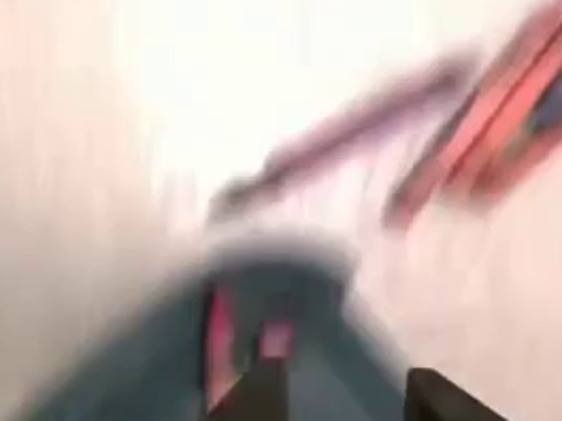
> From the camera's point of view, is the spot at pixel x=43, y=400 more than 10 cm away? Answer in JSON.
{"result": true}
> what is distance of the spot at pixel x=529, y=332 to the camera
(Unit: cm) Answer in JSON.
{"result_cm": 22.3}
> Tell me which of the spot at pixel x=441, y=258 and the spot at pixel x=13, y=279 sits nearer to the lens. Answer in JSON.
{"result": "spot at pixel x=13, y=279"}
